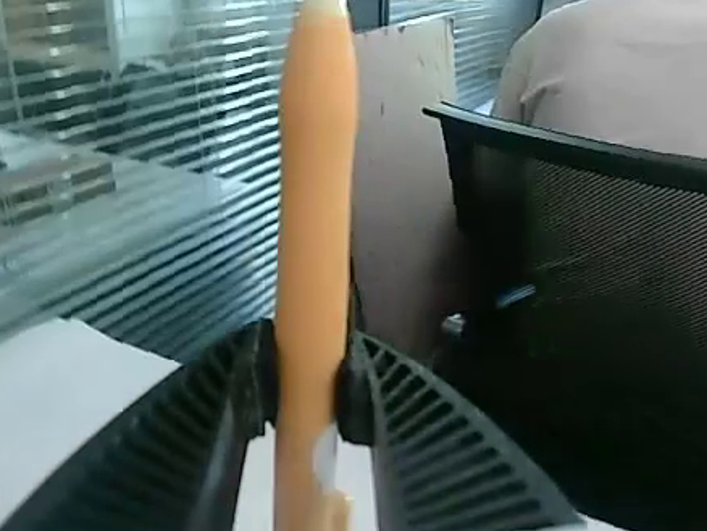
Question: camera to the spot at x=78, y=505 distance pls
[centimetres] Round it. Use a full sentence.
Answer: The spot at x=78, y=505 sits 9 cm from the camera.

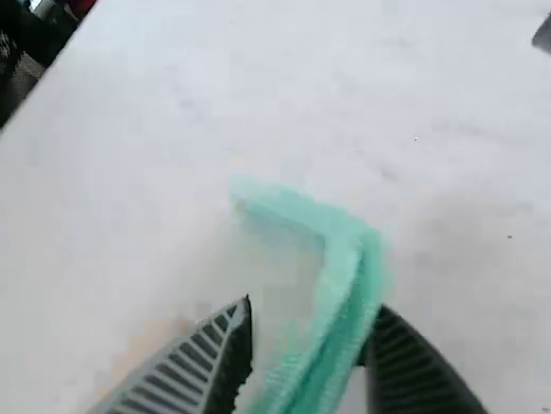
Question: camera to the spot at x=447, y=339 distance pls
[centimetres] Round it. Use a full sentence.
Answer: The spot at x=447, y=339 sits 18 cm from the camera.

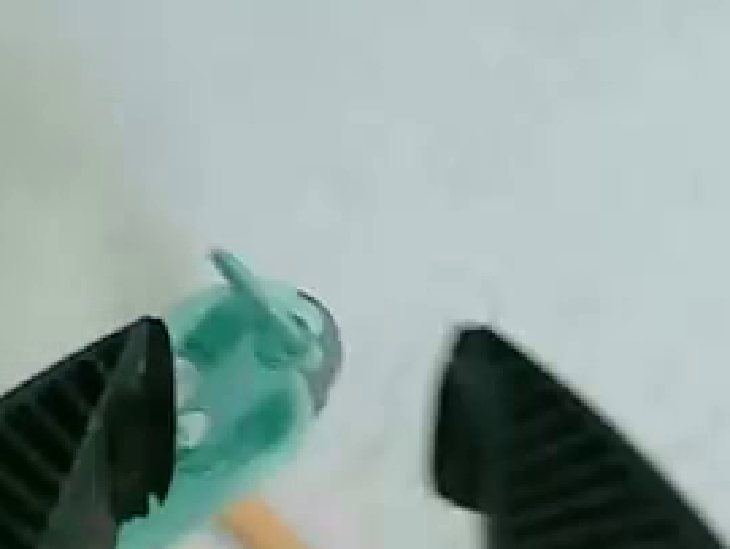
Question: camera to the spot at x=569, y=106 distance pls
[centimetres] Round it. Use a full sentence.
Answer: The spot at x=569, y=106 sits 37 cm from the camera.

